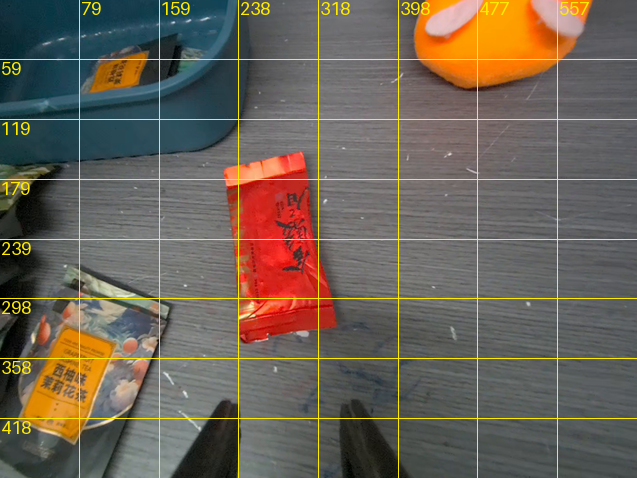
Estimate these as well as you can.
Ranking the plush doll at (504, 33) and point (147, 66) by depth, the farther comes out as point (147, 66).
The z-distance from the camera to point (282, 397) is 15.5 cm.
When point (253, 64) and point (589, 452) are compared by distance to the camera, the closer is point (589, 452).
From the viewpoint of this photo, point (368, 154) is 20.5 cm away.
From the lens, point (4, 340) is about 17.5 cm away.
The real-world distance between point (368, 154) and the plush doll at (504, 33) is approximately 9.2 cm.
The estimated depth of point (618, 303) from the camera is 16.1 cm.
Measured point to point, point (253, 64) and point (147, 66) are 8.2 cm apart.
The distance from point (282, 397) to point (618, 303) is 17.5 cm.
